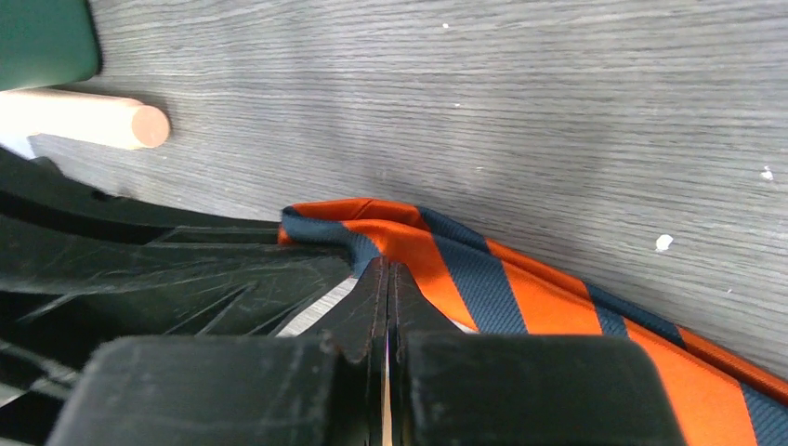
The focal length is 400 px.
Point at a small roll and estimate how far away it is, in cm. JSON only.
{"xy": [111, 121], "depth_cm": 24.1}
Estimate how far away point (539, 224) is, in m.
0.139
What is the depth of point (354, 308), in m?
0.097
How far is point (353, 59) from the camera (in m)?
0.159
